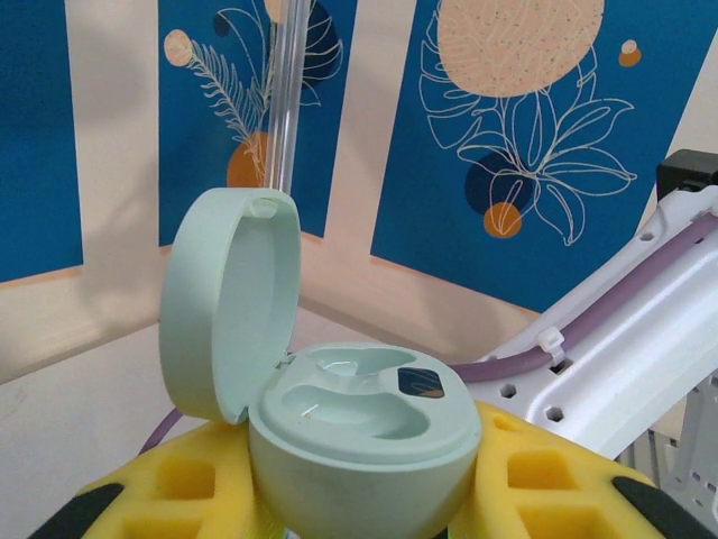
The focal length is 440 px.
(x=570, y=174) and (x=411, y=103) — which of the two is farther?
(x=411, y=103)

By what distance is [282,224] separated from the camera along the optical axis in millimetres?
99

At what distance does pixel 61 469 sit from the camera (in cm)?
45.8

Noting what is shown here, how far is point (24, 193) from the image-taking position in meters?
0.54

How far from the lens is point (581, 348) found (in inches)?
6.59

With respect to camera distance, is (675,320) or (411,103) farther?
(411,103)

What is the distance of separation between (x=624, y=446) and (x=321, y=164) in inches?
30.91

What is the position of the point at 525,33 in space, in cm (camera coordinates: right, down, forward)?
(24.9, -35.4, 65.7)

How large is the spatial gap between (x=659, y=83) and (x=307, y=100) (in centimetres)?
58.1

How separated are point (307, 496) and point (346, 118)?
83.4 cm

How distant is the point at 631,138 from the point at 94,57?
733mm

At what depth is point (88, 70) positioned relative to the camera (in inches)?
22.00

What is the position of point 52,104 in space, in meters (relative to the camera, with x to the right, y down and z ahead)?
(-0.378, -0.201, 0.536)

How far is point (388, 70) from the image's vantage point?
2.534 feet

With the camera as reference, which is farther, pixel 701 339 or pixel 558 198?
pixel 558 198

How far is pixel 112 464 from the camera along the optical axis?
474 millimetres

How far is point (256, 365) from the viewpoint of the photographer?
91 mm

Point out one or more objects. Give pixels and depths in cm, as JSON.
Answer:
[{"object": "pale mint charging case", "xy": [364, 445], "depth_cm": 6.0}]
